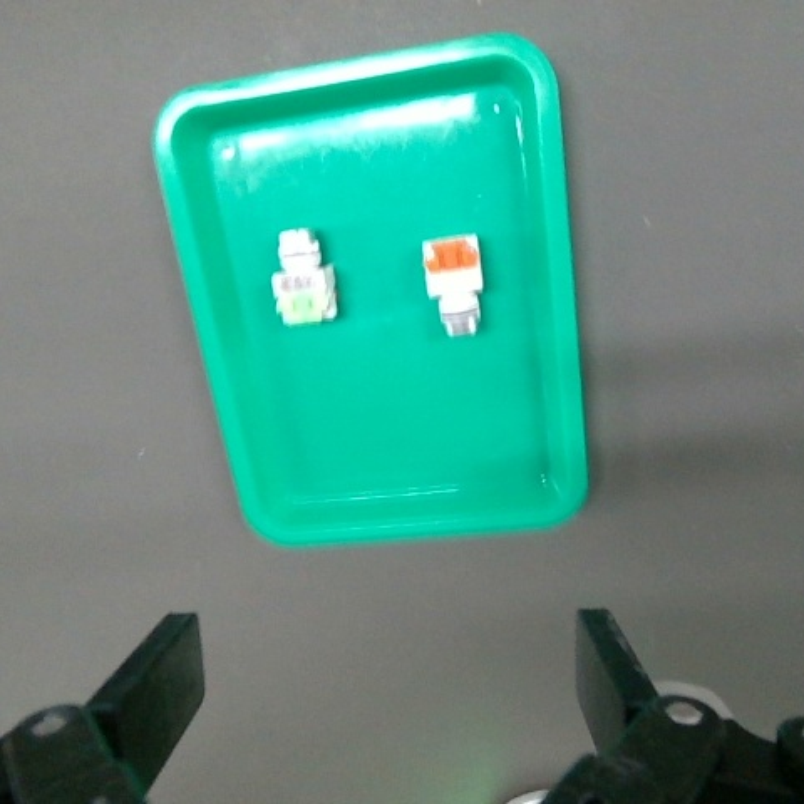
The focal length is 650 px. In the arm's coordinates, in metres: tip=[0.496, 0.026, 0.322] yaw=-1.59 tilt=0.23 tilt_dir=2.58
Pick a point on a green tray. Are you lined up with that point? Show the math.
Green tray: at (372, 427)
Where the gripper would land: (470, 368)
Offset right in the picture: about -0.075 m
Offset up in the picture: about -0.046 m
Picture right, in the arm's axes = (cos(yaw), sin(yaw)) = (cos(-1.59), sin(-1.59)) = (-0.019, -1.000)
Picture up, in the arm's axes = (-sin(yaw), cos(yaw)) = (1.000, -0.019)
Move = offset right * picture right + offset up * picture up = -0.075 * (-0.019, -1.000) + (-0.046) * (1.000, -0.019) = (-0.045, 0.076) m
Target = tip + move = (0.496, 0.026) + (-0.045, 0.076) = (0.451, 0.102) m
Length of the move = sqrt((-0.045)^2 + 0.076^2) = 0.088 m
Lined up (within 0.02 m)? 0.088 >= 0.02, so no
